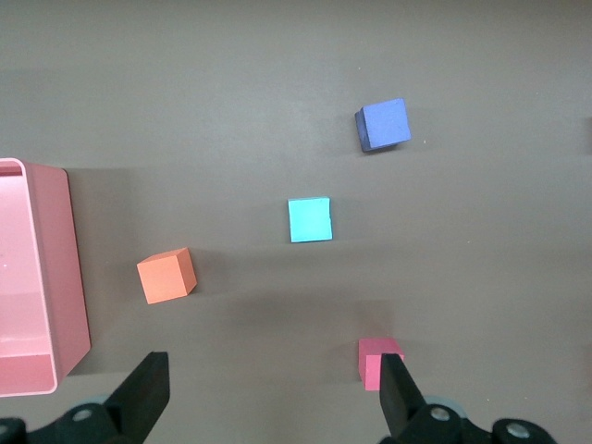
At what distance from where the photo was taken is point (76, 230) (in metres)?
0.563

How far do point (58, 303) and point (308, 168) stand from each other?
16.09 inches

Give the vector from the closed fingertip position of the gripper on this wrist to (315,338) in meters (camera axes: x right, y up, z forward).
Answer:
(0.039, -0.125, 0.435)

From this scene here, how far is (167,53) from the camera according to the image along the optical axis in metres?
0.530

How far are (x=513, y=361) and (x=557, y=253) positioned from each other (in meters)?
0.198

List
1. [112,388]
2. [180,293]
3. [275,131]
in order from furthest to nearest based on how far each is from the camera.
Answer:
[112,388] > [275,131] > [180,293]

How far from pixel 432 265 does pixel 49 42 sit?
67.9 centimetres

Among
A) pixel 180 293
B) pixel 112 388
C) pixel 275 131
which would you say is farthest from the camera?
pixel 112 388

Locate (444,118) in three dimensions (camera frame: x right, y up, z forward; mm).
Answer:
(226, 167, 555)

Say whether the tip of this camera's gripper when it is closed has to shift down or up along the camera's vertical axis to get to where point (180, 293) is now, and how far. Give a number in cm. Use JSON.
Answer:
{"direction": "down", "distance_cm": 3.6}

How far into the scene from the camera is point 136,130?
1.785 ft

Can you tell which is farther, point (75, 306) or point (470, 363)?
point (470, 363)

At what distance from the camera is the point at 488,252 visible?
0.587 meters

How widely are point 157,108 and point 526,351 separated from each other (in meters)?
0.729

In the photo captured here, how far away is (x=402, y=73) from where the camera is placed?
544 millimetres

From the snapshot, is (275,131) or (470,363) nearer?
(275,131)

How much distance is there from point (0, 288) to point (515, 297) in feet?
2.762

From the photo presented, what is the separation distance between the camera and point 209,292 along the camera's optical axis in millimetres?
583

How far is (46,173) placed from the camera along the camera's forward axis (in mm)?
494

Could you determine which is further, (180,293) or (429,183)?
(429,183)

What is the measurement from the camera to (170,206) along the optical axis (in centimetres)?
56.2

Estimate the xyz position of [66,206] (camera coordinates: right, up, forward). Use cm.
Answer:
(-35.3, 2.9, 53.8)

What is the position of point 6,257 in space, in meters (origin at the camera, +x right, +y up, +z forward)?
(-0.460, -0.050, 0.560)

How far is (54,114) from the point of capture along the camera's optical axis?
0.537 meters

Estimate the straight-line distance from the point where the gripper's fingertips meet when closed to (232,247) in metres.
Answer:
0.421

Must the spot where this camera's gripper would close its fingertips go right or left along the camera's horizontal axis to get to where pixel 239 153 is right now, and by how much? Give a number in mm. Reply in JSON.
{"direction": "left", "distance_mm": 82}

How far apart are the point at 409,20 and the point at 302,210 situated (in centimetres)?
32.8
